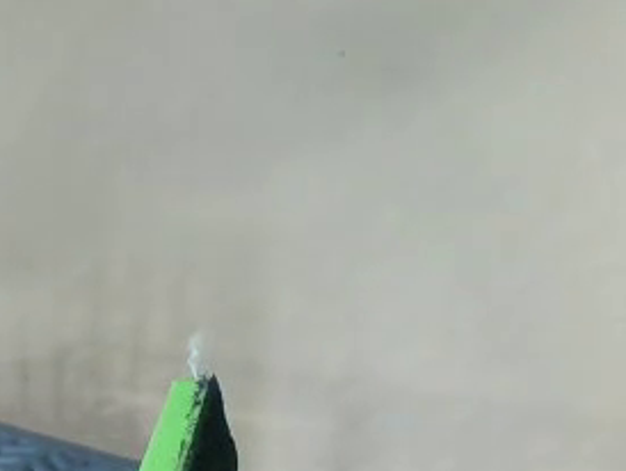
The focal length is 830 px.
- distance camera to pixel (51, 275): 0.311 m
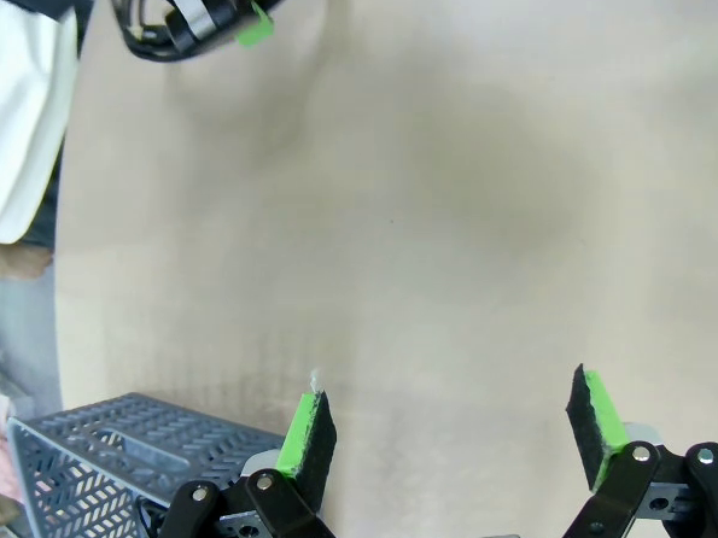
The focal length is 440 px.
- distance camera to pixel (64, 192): 0.368 m
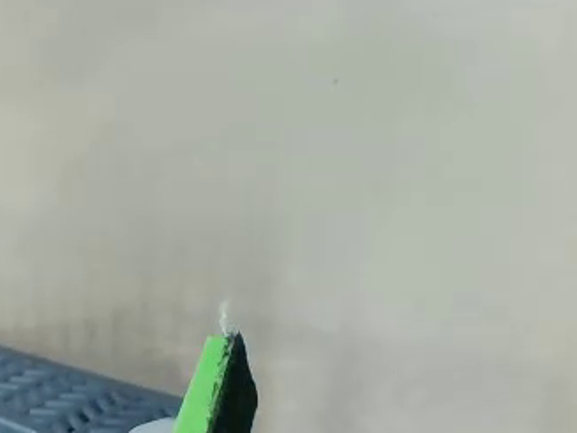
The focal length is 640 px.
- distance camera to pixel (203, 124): 0.289 m
